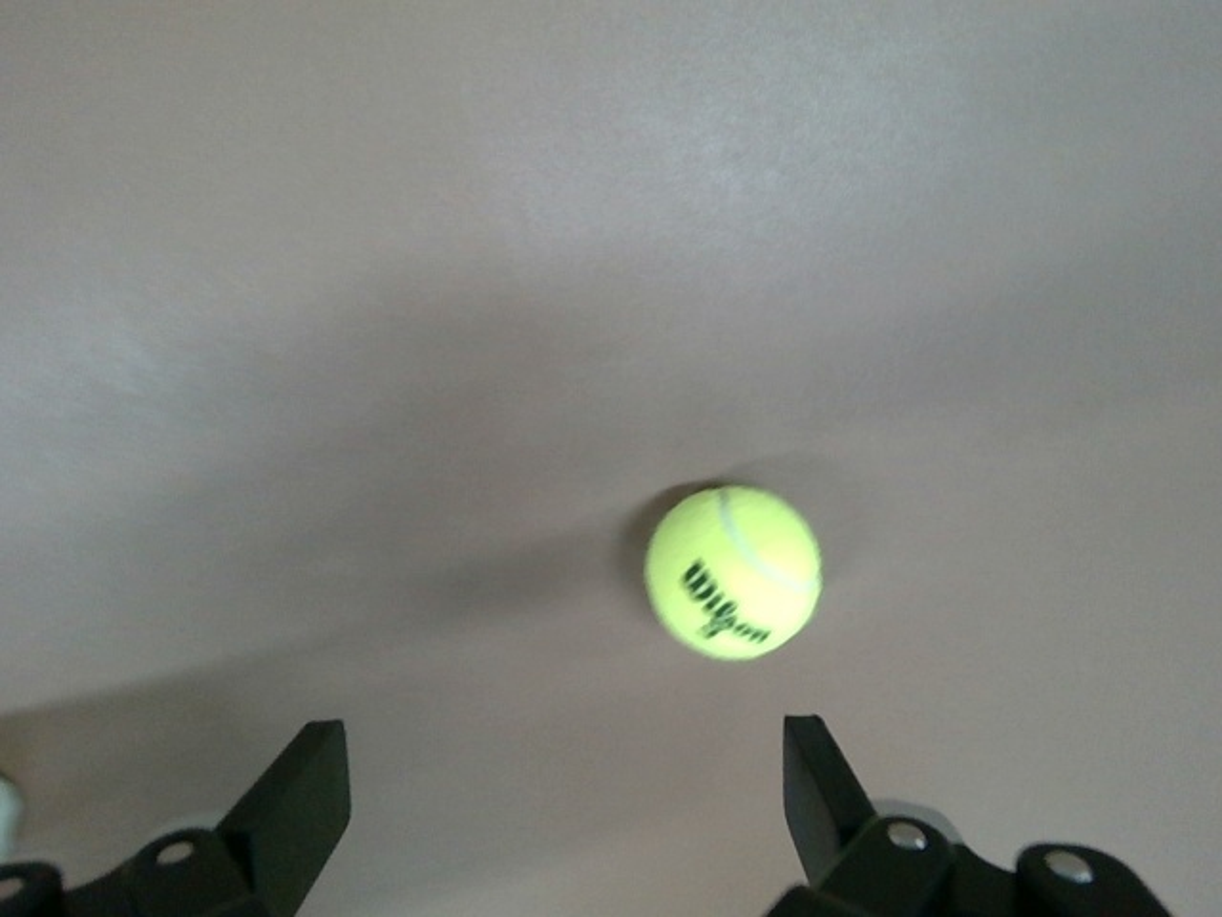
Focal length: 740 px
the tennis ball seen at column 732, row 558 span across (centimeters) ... 6.6
